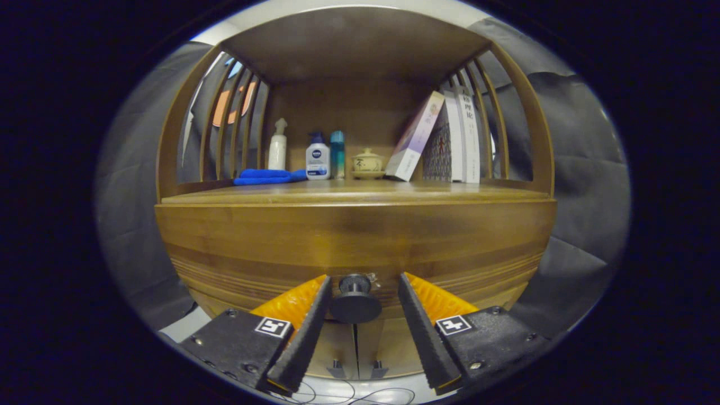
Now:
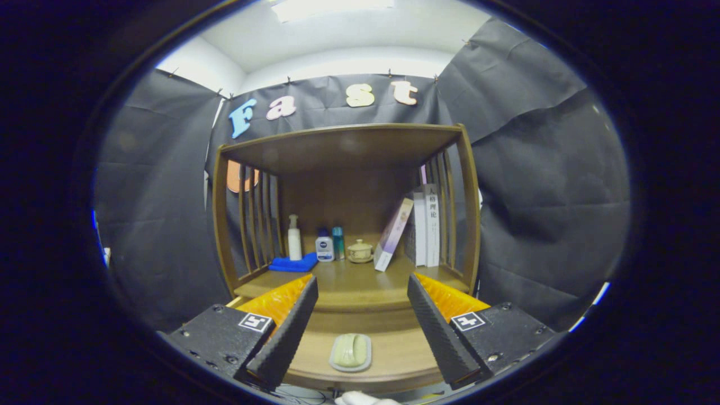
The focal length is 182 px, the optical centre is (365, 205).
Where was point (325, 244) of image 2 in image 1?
[319, 154]
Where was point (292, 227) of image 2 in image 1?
[277, 134]
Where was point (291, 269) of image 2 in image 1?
[266, 180]
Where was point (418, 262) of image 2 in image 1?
[454, 175]
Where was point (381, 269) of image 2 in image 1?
[404, 176]
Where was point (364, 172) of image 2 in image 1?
[377, 82]
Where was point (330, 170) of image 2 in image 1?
[337, 74]
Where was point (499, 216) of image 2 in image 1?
[516, 166]
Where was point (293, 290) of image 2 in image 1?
on the gripper
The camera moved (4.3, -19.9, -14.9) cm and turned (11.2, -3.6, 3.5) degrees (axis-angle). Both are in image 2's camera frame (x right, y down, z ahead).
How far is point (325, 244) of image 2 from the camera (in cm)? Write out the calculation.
Match in image 1: (319, 154)
Lens distortion: too large to triangulate
Depth ≈ 58.7 cm
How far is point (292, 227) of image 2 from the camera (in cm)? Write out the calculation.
Match in image 1: (277, 134)
Lens distortion: too large to triangulate
Depth ≈ 59.5 cm
